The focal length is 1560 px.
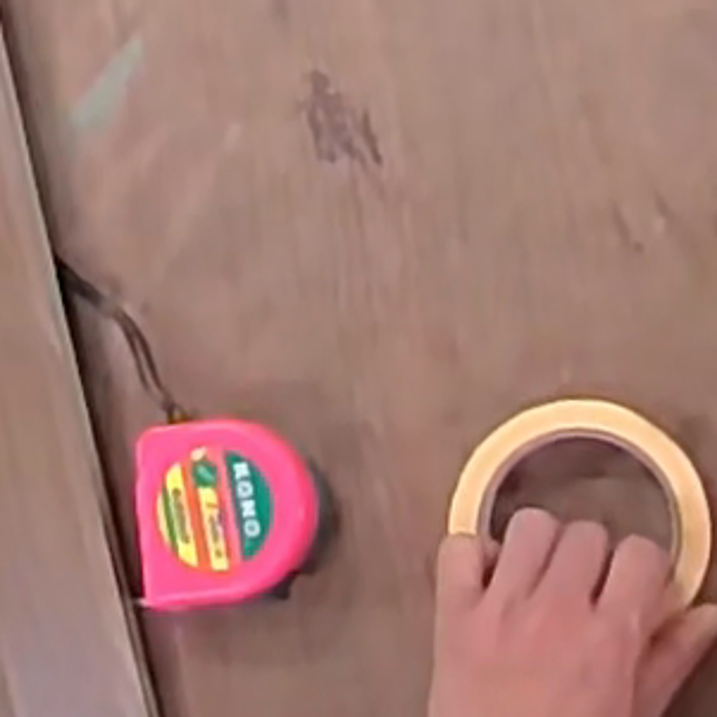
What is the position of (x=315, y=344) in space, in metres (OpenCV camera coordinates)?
(-0.018, -0.006, 0.663)

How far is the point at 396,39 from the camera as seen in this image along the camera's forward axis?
664 millimetres

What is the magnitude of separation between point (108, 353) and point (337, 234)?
0.357 feet

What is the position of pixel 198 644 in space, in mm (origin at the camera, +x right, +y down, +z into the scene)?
(-67, 120, 655)

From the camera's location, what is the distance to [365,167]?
66.6 centimetres

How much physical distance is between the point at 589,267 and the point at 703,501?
0.354 feet

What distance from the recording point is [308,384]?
661 mm

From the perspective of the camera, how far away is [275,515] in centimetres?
62.1

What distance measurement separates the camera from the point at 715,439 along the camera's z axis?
2.065 feet

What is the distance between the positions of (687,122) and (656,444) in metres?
0.134

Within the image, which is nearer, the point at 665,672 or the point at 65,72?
the point at 665,672

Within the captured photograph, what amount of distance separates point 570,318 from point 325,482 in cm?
12.4

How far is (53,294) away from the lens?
0.664m

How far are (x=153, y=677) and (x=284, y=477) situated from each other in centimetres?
10.6

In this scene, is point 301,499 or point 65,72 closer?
point 301,499

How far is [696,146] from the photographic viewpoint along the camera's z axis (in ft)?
2.097

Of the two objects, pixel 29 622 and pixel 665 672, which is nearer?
pixel 665 672

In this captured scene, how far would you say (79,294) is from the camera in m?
0.673

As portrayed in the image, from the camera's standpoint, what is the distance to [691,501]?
613mm

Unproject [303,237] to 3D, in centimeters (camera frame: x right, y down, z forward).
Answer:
(-2.3, -5.1, 66.8)

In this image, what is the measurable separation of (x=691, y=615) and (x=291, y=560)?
0.160 meters
